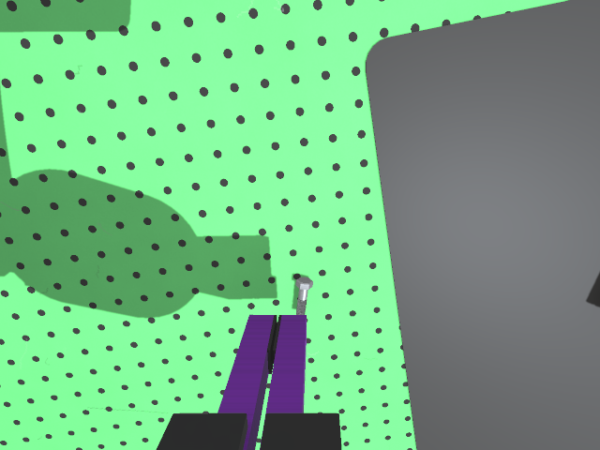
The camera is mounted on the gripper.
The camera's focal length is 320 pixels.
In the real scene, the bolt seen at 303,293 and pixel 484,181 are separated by 10.8 centimeters, point to point.
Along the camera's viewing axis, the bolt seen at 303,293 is 16.7 centimeters out.
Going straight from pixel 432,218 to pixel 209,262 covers 11.7 centimeters.
